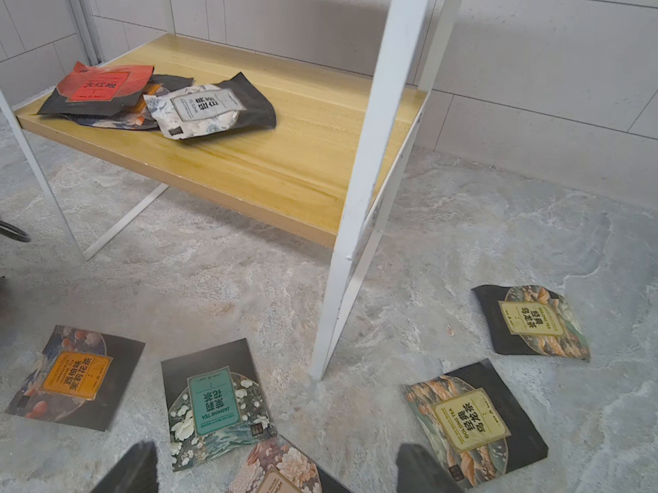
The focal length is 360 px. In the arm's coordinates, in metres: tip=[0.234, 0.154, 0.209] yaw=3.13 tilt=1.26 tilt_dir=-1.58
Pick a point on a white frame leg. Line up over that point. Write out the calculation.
White frame leg: at (399, 18)
Going straight down, the gripper lands: below the picture
Error right in the picture ≈ 0.042 m
Error up in the picture ≈ 0.108 m
Picture right, in the arm's axes = (cos(yaw), sin(yaw)) = (cos(3.13), sin(3.13)) = (-1.000, 0.012)
Picture up, in the arm's axes = (-sin(yaw), cos(yaw)) = (-0.012, -1.000)
Move = error right × picture right + error up × picture up = 0.042 × (-1.000, 0.012) + 0.108 × (-0.012, -1.000) = (-0.043, -0.107) m
Target = tip + move = (0.234, 0.154) + (-0.043, -0.107) = (0.191, 0.047) m
Distance to move = √((-0.043)² + (-0.107)²) = 0.115 m
Lined up to begin with (within 0.02 m)? 0.115 ≥ 0.02, so no
